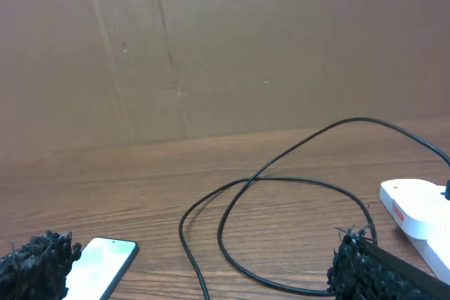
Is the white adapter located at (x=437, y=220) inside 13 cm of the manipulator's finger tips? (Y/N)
N

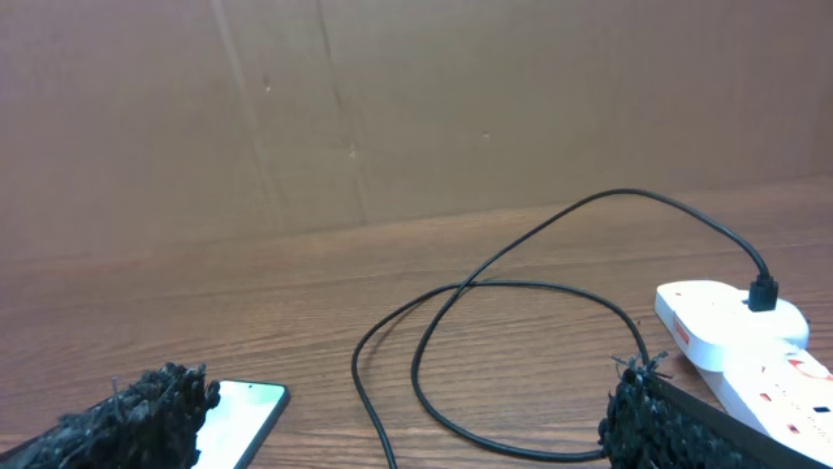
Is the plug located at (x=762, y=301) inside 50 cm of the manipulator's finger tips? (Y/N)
Y

